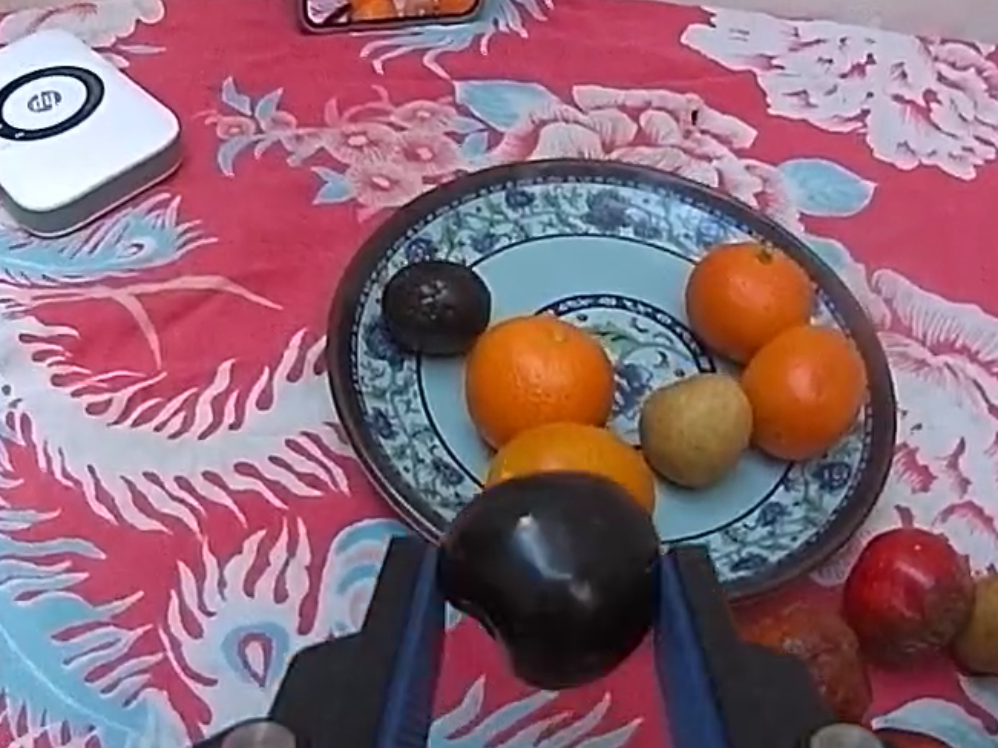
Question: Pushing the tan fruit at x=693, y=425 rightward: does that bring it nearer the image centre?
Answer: No

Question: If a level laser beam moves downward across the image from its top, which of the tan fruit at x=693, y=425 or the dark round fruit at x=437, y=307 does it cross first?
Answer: The dark round fruit

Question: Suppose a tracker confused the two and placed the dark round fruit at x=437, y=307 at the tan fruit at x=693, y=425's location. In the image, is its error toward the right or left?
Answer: Right

